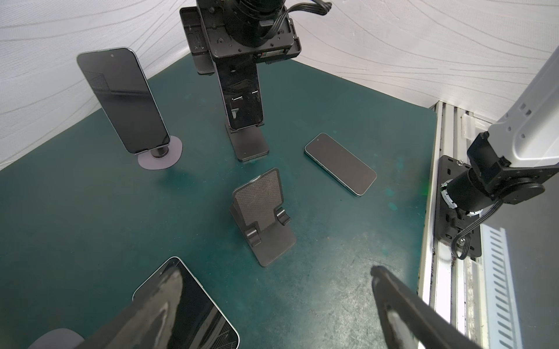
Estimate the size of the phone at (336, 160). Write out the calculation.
True span ≈ 14.7 cm
Edge pixels: (311, 140), (369, 186)
Apparent span = sqrt((369 - 311)^2 + (186 - 140)^2) = 74 px
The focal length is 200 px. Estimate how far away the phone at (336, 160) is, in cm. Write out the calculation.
Distance = focal length * true span / apparent span = 200 * 14.7 / 74 = 39.7 cm
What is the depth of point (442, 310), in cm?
28.7
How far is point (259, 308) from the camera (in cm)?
27.6
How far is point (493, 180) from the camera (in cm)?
27.6
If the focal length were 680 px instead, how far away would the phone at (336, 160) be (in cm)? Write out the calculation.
Distance = focal length * true span / apparent span = 680 * 14.7 / 74 = 135.1 cm
